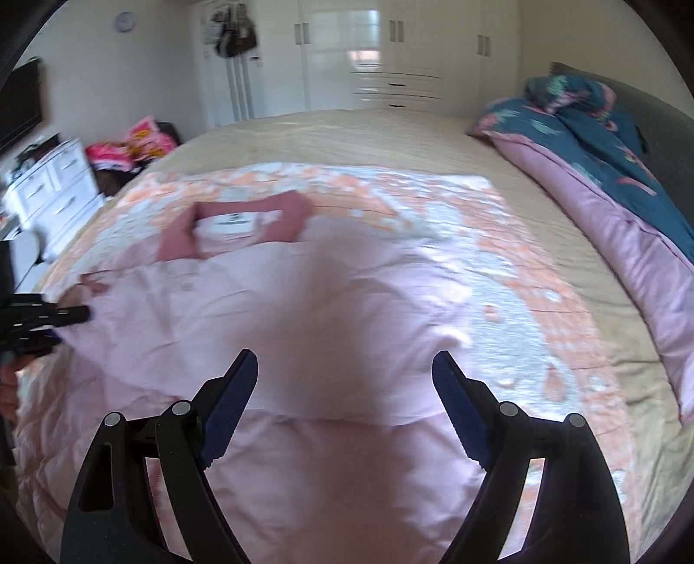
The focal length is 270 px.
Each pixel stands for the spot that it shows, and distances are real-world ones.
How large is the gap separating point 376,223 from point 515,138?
625 millimetres

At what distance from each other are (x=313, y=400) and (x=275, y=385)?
0.029 m

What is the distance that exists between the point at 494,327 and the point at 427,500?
18.6cm

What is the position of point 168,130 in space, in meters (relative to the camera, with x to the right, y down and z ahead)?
(-1.454, -1.269, 1.548)

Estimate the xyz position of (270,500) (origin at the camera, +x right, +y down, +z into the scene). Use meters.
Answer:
(-0.049, 0.142, 0.128)

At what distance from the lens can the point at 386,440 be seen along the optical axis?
0.511ft

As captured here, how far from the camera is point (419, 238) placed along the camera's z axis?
1.152 ft

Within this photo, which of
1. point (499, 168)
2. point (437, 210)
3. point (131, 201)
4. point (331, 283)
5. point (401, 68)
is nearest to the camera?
point (331, 283)

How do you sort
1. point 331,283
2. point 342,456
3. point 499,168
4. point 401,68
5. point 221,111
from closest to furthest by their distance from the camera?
1. point 342,456
2. point 331,283
3. point 499,168
4. point 401,68
5. point 221,111

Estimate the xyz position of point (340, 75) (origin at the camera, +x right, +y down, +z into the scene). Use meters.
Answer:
(-0.046, -1.821, 1.793)

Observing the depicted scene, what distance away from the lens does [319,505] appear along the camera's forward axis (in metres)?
0.126

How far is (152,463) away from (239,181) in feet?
1.751

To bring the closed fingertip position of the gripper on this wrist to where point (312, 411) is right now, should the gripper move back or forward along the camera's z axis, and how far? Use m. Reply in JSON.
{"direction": "forward", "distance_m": 0.041}

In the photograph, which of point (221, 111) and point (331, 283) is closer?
point (331, 283)

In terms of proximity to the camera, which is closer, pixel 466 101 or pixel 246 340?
pixel 246 340

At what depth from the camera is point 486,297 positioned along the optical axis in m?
0.276

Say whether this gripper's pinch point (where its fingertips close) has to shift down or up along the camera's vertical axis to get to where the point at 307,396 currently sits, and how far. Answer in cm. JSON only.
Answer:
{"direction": "down", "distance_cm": 4.1}

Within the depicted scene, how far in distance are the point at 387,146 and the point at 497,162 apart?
35.3 centimetres

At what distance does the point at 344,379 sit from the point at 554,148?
2.524 ft

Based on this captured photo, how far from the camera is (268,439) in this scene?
6.35 inches

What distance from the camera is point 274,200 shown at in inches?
15.43

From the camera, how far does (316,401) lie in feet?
0.563

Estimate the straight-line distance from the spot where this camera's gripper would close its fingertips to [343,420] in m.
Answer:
0.071

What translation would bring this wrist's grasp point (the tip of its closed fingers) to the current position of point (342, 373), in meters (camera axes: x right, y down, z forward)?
(-0.004, 0.025, 0.049)

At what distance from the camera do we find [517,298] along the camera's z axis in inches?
10.76

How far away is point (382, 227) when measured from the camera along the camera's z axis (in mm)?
376

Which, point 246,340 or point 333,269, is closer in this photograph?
point 246,340
